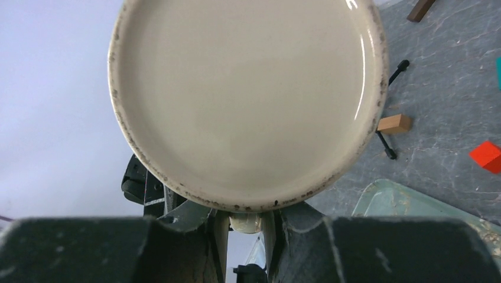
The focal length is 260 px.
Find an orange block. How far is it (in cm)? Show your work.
Position in the image: (485, 154)
Edges: (482, 167), (495, 145)
Size in pixels = √((495 − 482)² + (167 − 145)²) = 26 px
Physical size ≈ 2.9 cm
Depth = focal length × physical size / size in pixels = 260 × 2.9 / 26 = 29.0 cm
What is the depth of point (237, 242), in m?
0.052
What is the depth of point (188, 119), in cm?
6.9
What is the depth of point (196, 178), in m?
0.071
